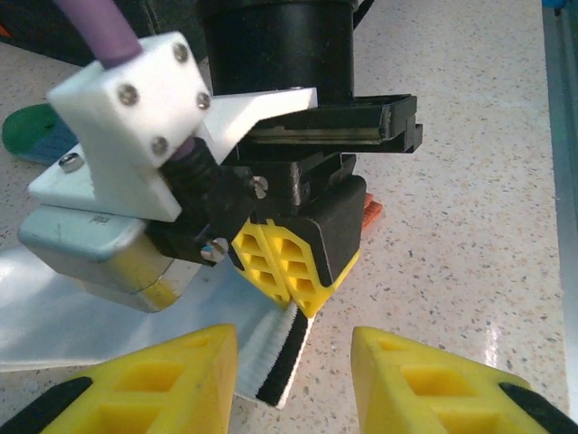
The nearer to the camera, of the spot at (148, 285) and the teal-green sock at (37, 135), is the spot at (148, 285).
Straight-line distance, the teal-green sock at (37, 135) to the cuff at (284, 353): 30 cm.
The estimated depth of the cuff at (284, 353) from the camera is 16 cm.
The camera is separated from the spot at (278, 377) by 16 cm.
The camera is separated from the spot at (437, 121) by 33 cm.
